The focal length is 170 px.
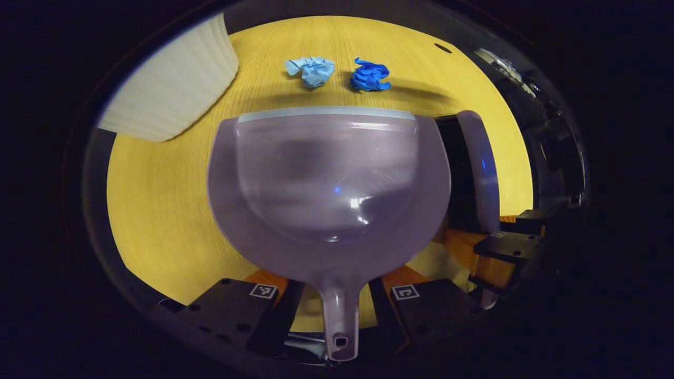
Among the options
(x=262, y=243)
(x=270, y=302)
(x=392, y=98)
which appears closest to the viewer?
(x=270, y=302)

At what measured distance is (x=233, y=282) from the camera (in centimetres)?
7.6

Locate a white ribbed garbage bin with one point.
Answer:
(168, 89)

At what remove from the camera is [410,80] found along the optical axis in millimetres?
170

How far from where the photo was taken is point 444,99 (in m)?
0.178

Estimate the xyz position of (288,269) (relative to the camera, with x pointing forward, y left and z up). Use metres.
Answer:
(0.104, 0.033, -0.062)

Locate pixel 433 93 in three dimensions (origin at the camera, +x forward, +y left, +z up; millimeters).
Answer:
(175, -142, 164)

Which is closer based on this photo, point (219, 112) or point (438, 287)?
point (438, 287)

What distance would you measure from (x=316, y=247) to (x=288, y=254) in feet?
0.086

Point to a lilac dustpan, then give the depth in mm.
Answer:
(326,179), 152 mm

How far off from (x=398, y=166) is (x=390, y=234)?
74 mm

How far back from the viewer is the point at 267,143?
14.7 cm

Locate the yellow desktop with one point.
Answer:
(158, 210)

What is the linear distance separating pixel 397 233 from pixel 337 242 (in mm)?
53

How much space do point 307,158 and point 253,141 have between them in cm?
5.8

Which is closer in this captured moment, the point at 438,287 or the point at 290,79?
the point at 438,287

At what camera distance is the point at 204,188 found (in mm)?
146

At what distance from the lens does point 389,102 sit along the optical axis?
0.552 ft

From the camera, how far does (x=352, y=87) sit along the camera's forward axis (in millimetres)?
163

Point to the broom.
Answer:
[476, 163]

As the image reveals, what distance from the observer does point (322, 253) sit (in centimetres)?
12.7
